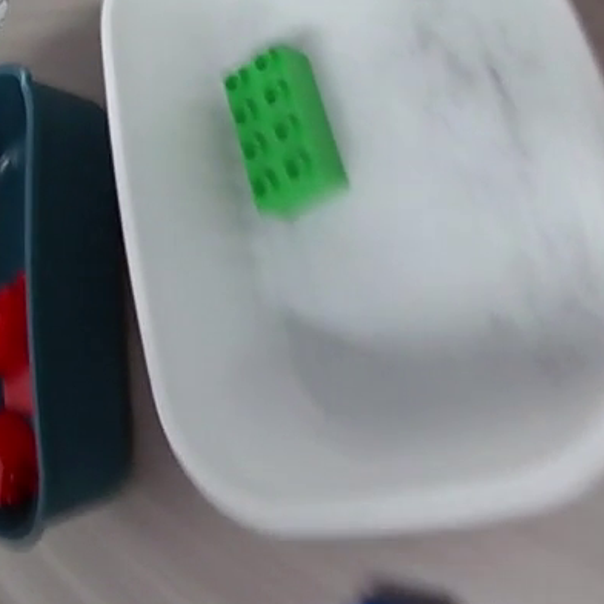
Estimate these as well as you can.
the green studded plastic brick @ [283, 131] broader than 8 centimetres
No.
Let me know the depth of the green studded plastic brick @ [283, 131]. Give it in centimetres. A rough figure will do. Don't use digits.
Twenty-three centimetres.
